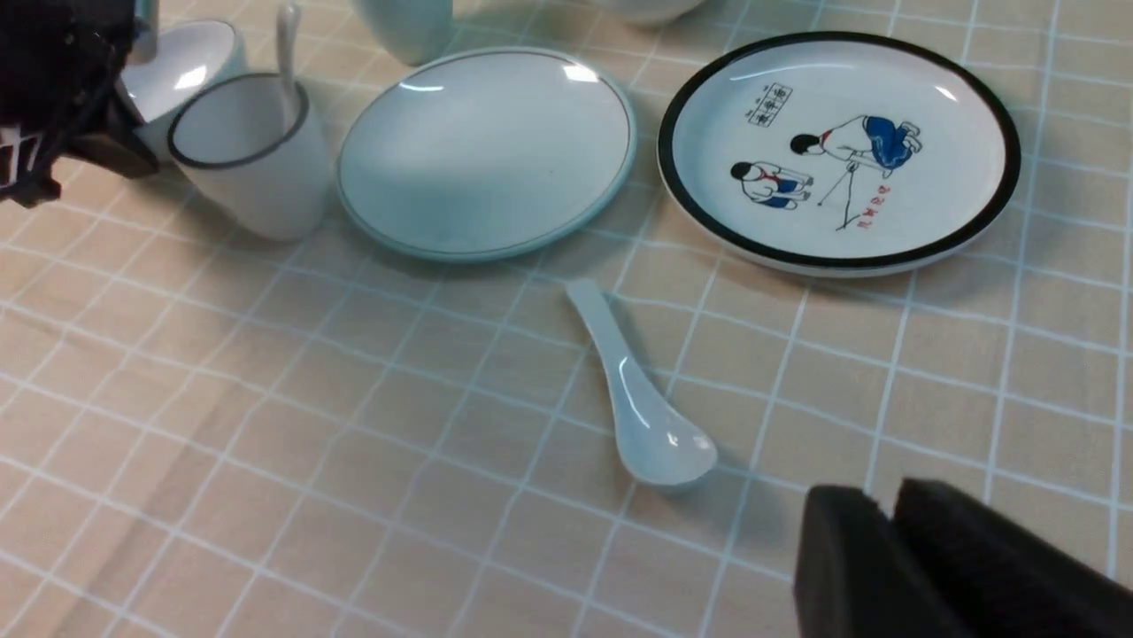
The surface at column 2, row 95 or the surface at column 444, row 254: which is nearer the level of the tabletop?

The surface at column 444, row 254 is lower.

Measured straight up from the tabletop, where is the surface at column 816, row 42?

Its height is 1.9 cm.

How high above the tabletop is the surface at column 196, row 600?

Its height is 0.0 cm.

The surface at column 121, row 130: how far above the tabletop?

It's 6.5 cm up.

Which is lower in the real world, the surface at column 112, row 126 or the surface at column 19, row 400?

It's the surface at column 19, row 400.

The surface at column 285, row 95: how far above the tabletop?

It's 7.8 cm up.

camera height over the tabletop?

The camera is at 34.3 cm.

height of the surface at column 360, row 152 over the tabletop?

It's 1.6 cm up.

